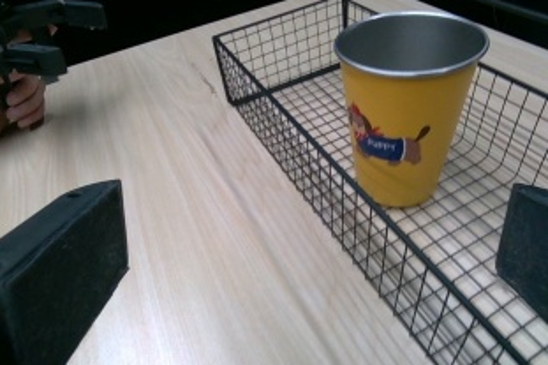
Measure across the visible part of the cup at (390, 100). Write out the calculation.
Actual size ≈ 7.1 cm
Endpoints: (342, 82), (455, 125)
Size in pixels = √((455 - 342)² + (125 - 82)²) = 121 px
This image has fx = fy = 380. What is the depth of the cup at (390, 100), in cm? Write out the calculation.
Depth = focal length × actual size / size in pixels = 380 × 7.1 / 121 = 22.3 cm
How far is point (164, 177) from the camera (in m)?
0.34
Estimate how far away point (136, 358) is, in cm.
22.1
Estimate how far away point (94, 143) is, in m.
0.39
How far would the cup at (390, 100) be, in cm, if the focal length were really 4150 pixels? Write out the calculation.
Depth = focal length × actual size / size in pixels = 4150 × 7.1 / 121 = 243.5 cm
